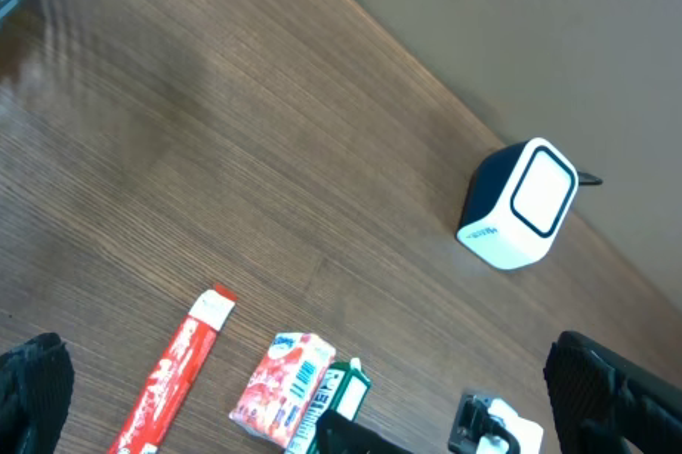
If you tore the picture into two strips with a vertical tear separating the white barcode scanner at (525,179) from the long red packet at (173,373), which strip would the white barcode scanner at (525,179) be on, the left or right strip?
right
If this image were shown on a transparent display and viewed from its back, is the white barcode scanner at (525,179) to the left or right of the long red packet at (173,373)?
left
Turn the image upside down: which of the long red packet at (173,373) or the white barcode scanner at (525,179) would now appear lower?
the white barcode scanner
